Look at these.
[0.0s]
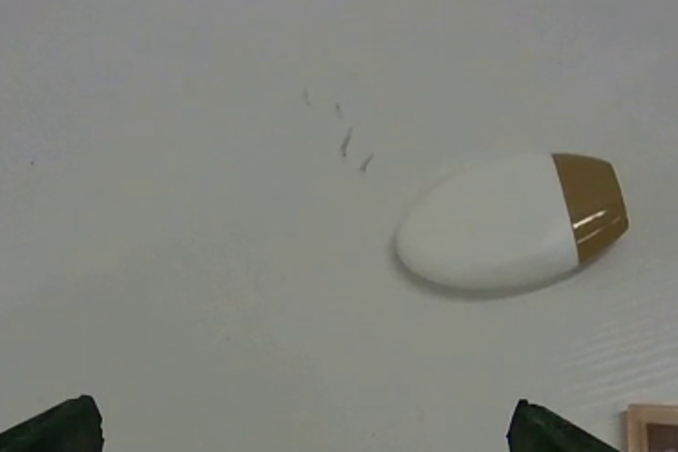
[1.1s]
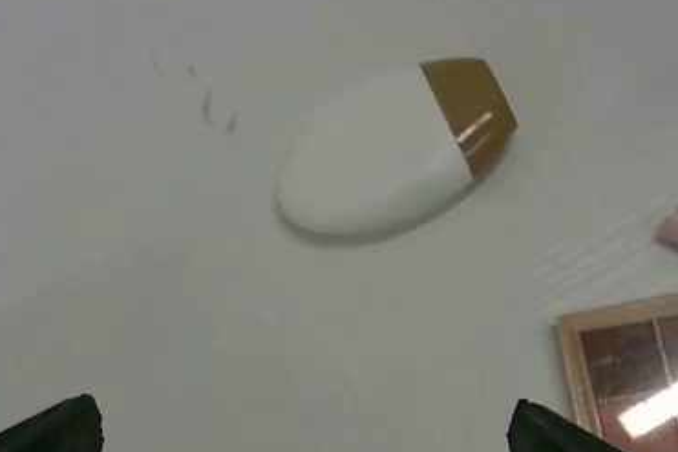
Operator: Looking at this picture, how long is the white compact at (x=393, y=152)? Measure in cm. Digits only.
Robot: 10.1
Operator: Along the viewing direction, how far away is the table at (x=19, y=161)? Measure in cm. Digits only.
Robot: 36.6
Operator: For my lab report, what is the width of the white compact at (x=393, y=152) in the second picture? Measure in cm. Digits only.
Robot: 6.0
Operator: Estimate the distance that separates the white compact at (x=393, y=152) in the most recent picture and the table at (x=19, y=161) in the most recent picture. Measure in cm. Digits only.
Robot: 20.4
